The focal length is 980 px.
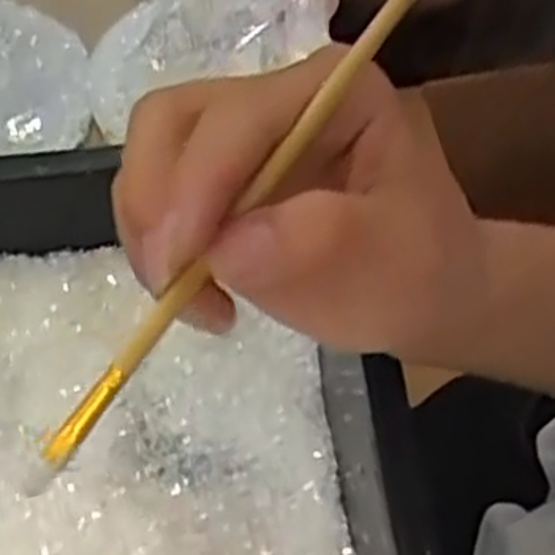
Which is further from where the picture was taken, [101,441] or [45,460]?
[101,441]

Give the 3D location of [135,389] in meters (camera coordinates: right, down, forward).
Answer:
(-0.062, 0.049, 0.423)

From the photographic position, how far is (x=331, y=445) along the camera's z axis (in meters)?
0.411

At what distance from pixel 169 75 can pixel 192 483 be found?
7.29 inches

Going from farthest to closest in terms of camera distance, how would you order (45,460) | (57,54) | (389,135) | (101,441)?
(57,54), (101,441), (389,135), (45,460)

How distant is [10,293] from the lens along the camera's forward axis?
0.414 metres

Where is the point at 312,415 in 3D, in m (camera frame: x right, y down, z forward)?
(0.015, 0.059, 0.416)

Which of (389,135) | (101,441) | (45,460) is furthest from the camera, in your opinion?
(101,441)

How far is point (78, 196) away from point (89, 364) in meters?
0.076

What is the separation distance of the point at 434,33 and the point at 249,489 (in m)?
0.680

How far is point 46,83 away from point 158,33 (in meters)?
0.084

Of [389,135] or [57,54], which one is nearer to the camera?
[389,135]

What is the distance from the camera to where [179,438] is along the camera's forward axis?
420mm

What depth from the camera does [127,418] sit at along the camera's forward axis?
0.421 meters

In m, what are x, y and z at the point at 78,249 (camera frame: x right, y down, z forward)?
(-0.087, -0.013, 0.425)

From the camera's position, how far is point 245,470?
41.6cm

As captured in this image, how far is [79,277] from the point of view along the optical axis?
0.419 metres

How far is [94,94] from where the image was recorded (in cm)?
51.1

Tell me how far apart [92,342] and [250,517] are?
0.335ft

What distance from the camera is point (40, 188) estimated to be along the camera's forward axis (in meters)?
0.387

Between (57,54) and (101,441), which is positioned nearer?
(101,441)

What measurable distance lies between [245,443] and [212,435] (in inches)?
0.58

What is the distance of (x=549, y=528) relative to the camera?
1.605ft
